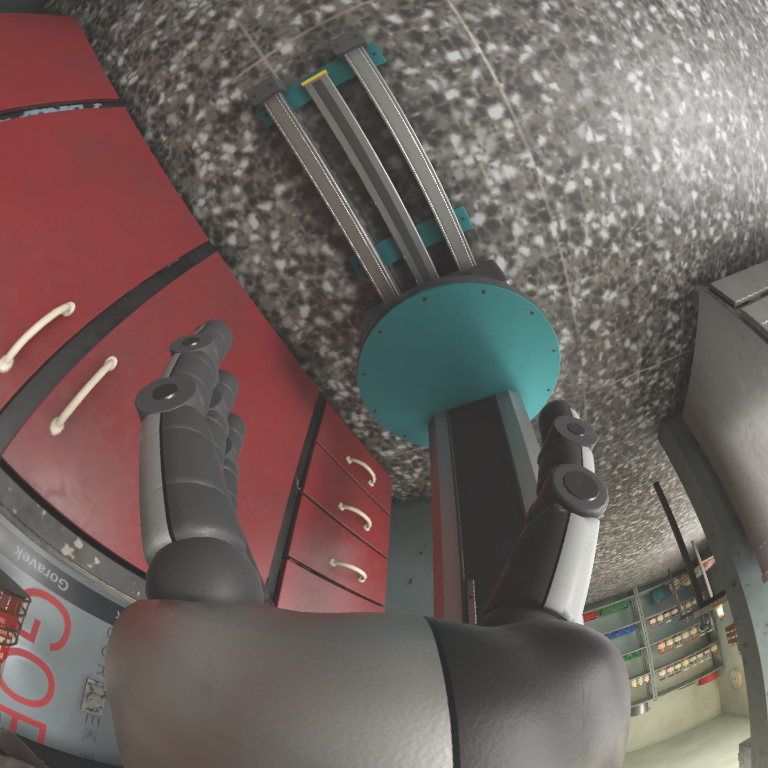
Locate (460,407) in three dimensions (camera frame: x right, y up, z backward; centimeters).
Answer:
(16.6, -5.1, -70.2)

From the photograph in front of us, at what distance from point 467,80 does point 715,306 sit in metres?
0.86

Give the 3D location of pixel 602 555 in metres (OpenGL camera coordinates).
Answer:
(1.749, -1.372, -1.979)

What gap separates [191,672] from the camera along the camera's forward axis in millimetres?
20

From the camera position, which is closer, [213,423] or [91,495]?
[213,423]

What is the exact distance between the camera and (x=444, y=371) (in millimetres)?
651

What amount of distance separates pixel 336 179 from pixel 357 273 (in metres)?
0.24

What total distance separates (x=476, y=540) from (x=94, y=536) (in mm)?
559

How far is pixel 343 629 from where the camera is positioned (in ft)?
0.10

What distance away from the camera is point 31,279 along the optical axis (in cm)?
26.4

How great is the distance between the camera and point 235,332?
27.68 inches

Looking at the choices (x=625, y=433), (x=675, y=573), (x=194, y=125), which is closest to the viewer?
(x=194, y=125)

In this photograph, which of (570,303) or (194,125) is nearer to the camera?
(194,125)

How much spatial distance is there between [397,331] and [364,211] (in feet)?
1.05

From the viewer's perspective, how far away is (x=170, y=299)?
1.774 ft

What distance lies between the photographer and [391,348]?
625 mm

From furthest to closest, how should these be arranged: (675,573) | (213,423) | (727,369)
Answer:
(675,573), (727,369), (213,423)

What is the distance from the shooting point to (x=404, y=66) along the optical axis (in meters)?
0.46

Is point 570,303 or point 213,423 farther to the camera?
point 570,303

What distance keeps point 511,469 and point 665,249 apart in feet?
2.59

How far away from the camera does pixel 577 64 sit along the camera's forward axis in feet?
1.28

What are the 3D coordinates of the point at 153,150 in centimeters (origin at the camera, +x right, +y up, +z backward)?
(-60.1, 60.9, -55.4)

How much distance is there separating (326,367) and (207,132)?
2.439 feet
